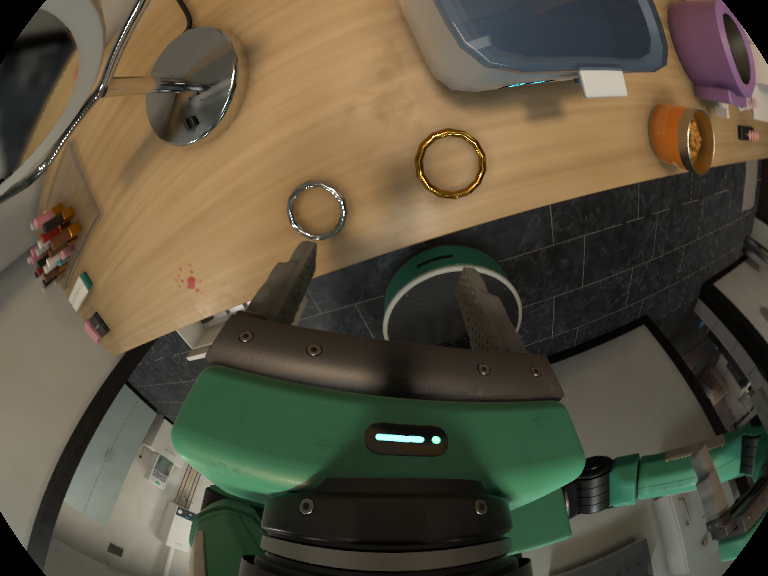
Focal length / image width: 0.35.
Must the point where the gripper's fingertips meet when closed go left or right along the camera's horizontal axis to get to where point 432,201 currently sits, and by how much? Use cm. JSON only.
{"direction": "right", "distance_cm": 4.3}

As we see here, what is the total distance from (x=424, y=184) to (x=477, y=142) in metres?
0.063

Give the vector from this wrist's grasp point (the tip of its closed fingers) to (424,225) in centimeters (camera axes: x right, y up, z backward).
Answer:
(3.7, 4.9, -9.2)

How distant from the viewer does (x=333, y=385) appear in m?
0.063

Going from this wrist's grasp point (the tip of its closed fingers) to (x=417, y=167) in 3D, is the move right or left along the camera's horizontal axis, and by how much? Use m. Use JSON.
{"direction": "right", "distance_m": 0.026}

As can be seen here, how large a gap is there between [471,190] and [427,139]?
0.062 meters

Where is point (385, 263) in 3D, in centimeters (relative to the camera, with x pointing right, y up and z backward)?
(0.7, 10.9, -118.5)

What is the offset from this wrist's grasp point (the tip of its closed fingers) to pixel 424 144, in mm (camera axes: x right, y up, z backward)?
(32, 111, -42)

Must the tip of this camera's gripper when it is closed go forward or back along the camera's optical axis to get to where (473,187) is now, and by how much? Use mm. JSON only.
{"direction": "forward", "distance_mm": 60}

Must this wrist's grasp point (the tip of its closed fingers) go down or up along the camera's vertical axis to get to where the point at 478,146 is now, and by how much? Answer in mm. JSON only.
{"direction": "up", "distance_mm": 112}

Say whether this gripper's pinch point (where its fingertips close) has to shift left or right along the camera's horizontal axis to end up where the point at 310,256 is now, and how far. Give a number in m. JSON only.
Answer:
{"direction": "left", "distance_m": 0.044}

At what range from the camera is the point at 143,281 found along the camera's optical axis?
31.2cm

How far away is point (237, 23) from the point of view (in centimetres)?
13.8

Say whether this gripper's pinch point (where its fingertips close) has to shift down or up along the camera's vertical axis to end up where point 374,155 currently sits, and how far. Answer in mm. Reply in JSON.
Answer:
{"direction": "up", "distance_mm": 107}

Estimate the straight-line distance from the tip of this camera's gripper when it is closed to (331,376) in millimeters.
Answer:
107

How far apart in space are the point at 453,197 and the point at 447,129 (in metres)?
0.063

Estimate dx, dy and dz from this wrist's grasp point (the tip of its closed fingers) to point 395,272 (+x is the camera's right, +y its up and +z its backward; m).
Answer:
(0.044, 0.052, -0.940)

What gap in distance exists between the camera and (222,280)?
0.303 meters

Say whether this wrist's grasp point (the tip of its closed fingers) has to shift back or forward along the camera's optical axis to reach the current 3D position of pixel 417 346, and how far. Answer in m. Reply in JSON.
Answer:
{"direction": "back", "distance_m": 0.085}

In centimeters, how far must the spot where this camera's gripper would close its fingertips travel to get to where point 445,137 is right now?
13.9
